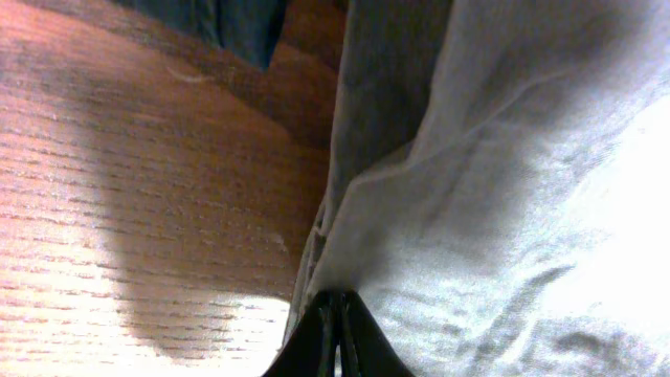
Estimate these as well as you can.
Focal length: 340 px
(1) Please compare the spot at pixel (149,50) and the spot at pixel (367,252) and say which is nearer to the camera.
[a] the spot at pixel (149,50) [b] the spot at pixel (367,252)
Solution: a
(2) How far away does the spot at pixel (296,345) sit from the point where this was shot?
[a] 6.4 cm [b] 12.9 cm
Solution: a
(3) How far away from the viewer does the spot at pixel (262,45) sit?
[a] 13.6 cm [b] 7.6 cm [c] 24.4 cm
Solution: b
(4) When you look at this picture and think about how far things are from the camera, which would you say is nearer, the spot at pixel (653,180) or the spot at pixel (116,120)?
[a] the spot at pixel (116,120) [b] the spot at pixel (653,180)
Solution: a
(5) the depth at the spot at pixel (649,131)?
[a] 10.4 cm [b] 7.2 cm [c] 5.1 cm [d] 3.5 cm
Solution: a
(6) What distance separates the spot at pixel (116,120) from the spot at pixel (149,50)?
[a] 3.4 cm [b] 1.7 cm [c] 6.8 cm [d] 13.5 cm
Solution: b
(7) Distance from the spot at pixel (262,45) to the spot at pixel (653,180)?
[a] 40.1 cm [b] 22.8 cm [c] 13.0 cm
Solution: c
